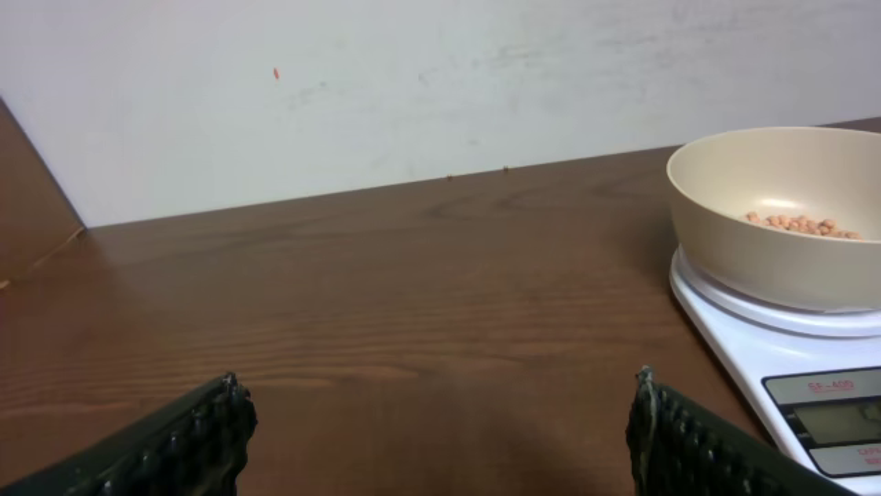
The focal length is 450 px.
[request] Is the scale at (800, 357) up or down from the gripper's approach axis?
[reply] down
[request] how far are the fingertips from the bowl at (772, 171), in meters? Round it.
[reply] about 0.37 meters
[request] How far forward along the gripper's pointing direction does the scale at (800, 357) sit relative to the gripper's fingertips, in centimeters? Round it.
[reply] about 13 centimeters
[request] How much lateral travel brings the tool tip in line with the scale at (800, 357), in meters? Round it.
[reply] right: 0.21 meters
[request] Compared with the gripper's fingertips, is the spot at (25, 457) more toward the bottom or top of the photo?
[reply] bottom
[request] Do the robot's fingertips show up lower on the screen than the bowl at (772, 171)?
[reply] yes
